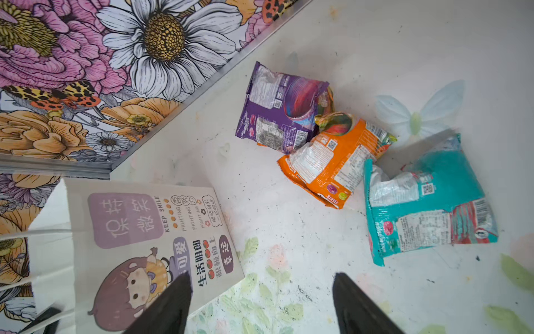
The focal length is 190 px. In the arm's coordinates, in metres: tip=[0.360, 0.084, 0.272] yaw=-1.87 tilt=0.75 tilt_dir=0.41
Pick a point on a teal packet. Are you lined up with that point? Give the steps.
Teal packet: pixel (427, 208)
Spot straight below the gripper: (339, 218)
Gap right in the picture ~ 0.108 m
Gap up in the picture ~ 0.023 m
Picture right, in the arm's axes = (cos(yaw), sin(yaw)) = (cos(-1.87), sin(-1.87)) = (-0.295, -0.956)
Picture up, in the arm's axes = (-sin(yaw), cos(yaw)) = (0.956, -0.295)
Move = gap right * picture right + gap up * picture up = 0.108 * (-0.295, -0.956) + 0.023 * (0.956, -0.295) = (-0.010, -0.110) m
Target = tip + move = (0.360, 0.084) + (-0.010, -0.110) = (0.350, -0.026) m
Length of the move = sqrt((-0.010)**2 + (-0.110)**2) = 0.110 m
Lined up (within 0.02 m)? 0.110 >= 0.02, so no
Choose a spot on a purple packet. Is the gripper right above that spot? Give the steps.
Purple packet: pixel (286, 100)
Spot straight below the gripper: (339, 218)
Gap right in the picture ~ -0.063 m
Gap up in the picture ~ 0.179 m
Picture right, in the arm's axes = (cos(yaw), sin(yaw)) = (cos(-1.87), sin(-1.87)) = (-0.295, -0.956)
Picture up, in the arm's axes = (-sin(yaw), cos(yaw)) = (0.956, -0.295)
Move = gap right * picture right + gap up * picture up = -0.063 * (-0.295, -0.956) + 0.179 * (0.956, -0.295) = (0.190, 0.007) m
Target = tip + move = (0.360, 0.084) + (0.190, 0.007) = (0.550, 0.091) m
Length of the move = sqrt(0.190**2 + 0.007**2) = 0.190 m
Lined up (within 0.02 m)? 0.190 >= 0.02, so no
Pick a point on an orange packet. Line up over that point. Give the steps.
Orange packet: pixel (323, 166)
Spot straight below the gripper: (339, 218)
Gap right in the picture ~ -0.009 m
Gap up in the picture ~ 0.077 m
Picture right, in the arm's axes = (cos(yaw), sin(yaw)) = (cos(-1.87), sin(-1.87)) = (-0.295, -0.956)
Picture up, in the arm's axes = (-sin(yaw), cos(yaw)) = (0.956, -0.295)
Move = gap right * picture right + gap up * picture up = -0.009 * (-0.295, -0.956) + 0.077 * (0.956, -0.295) = (0.076, -0.014) m
Target = tip + move = (0.360, 0.084) + (0.076, -0.014) = (0.436, 0.070) m
Length of the move = sqrt(0.076**2 + (-0.014)**2) = 0.077 m
Lined up to begin with (within 0.02 m)? 0.077 >= 0.02, so no
